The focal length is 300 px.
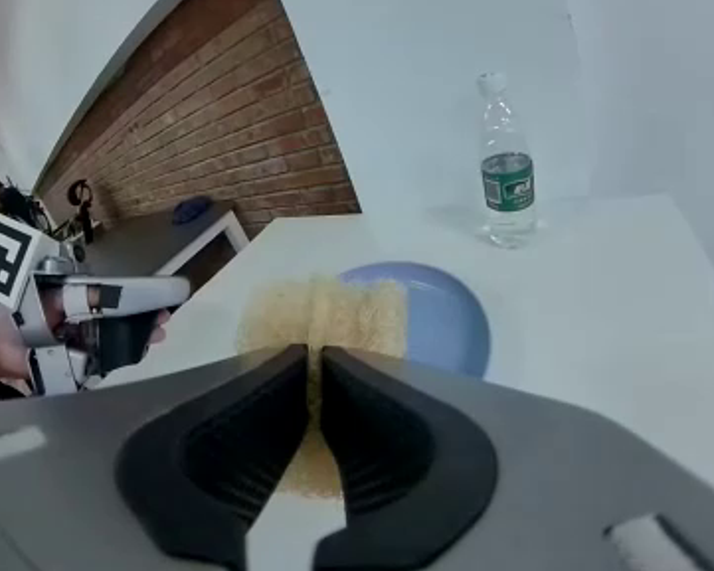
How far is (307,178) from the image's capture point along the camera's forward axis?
0.85 m

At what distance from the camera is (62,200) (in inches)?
88.06

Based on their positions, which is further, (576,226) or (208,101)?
(208,101)

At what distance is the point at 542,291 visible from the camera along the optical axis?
33.6cm

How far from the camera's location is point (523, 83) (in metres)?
0.33

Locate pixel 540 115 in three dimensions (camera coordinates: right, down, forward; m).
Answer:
(0.276, -0.226, 0.355)

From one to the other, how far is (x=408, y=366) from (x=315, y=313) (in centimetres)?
4.5

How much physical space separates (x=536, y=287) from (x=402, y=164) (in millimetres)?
300

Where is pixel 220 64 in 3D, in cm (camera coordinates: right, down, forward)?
(-39.5, -63.2, 64.8)

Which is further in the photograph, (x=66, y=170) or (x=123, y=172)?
(x=66, y=170)

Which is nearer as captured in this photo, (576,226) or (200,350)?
(576,226)

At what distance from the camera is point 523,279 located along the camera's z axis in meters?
0.36

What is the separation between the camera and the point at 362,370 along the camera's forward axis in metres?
0.10

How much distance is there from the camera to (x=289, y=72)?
2.013 ft

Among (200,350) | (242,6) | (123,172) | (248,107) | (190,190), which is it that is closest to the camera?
(200,350)

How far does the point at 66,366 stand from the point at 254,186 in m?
0.89

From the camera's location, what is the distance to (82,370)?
19.0 centimetres

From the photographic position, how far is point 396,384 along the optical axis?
0.09m

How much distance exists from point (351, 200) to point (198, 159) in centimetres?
65.0

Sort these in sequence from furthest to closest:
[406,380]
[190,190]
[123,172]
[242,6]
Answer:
1. [123,172]
2. [190,190]
3. [242,6]
4. [406,380]

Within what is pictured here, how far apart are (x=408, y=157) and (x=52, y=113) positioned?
6.487 ft

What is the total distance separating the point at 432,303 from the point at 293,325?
10.51 inches

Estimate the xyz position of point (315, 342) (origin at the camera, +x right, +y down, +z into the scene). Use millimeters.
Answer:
(-16, 23, 123)
